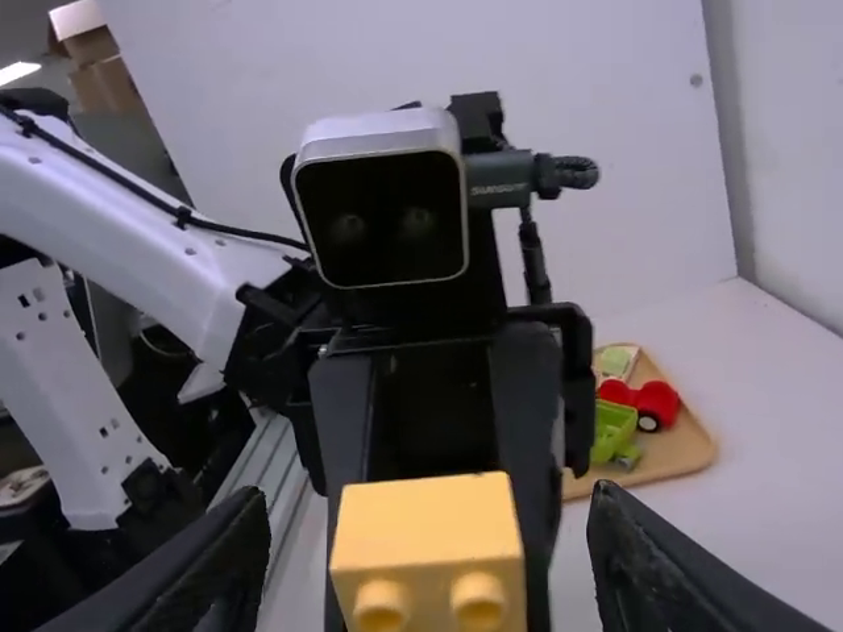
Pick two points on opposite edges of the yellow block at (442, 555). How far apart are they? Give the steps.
Physical size: about 3.1 cm
Edges: (331, 562), (521, 551)
Size in pixels = sqrt((521 - 331)^2 + (562 - 551)^2) = 190 px
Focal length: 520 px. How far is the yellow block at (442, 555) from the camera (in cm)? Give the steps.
Distance from the camera = focal length * physical size / size in pixels = 520 * 3.1 / 190 = 8.5 cm
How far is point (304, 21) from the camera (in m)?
0.70
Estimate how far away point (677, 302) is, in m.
0.80
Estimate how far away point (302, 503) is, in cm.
64.9
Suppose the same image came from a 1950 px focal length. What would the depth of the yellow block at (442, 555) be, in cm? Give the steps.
Distance from the camera = focal length * physical size / size in pixels = 1950 * 3.1 / 190 = 31.8 cm
